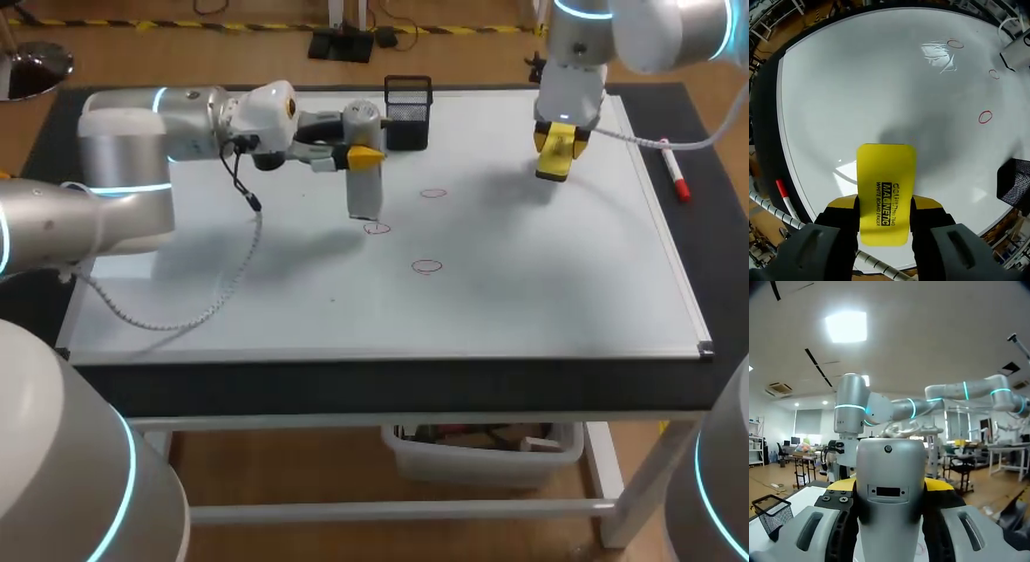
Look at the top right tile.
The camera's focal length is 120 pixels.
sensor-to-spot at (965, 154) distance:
16.6 cm.
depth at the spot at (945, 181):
16.5 cm.
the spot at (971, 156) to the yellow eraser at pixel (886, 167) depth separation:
7.6 cm.
